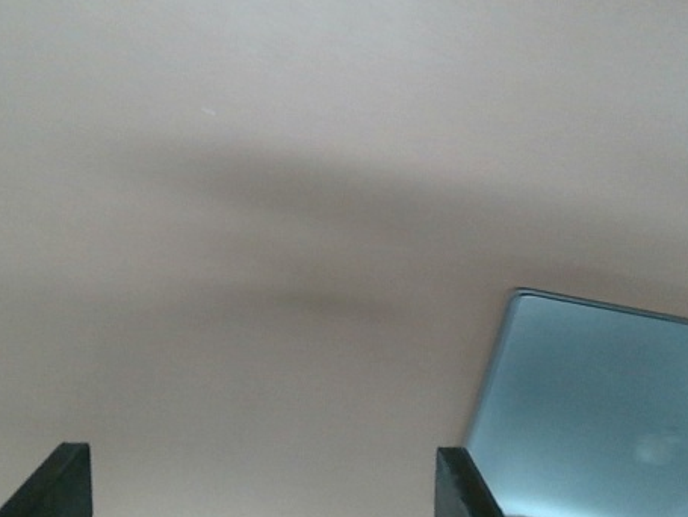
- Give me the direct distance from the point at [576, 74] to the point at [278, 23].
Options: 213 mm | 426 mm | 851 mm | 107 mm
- 213 mm
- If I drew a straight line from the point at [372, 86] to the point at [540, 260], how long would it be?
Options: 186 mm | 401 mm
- 186 mm
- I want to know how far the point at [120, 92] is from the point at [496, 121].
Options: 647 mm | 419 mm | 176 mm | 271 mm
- 271 mm
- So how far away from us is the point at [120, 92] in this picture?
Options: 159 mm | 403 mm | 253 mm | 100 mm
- 403 mm
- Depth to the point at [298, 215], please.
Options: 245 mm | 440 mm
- 440 mm
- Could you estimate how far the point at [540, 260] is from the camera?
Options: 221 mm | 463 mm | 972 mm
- 463 mm
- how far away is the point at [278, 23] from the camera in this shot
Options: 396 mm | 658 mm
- 396 mm
